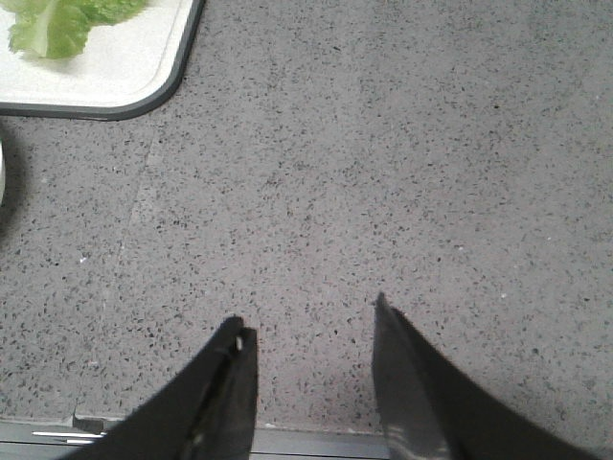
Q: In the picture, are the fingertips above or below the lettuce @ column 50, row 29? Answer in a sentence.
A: The fingertips appear below the lettuce @ column 50, row 29 in the picture.
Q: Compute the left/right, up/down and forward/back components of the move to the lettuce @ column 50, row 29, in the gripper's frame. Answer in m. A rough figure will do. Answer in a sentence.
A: Using the gripper's own axes, the move from the fingertips to the lettuce @ column 50, row 29 is 0.19 m left, 0.08 m up and 0.27 m forward.
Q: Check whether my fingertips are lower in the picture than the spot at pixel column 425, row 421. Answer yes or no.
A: No.
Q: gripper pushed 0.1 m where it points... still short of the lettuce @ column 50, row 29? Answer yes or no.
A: Yes.
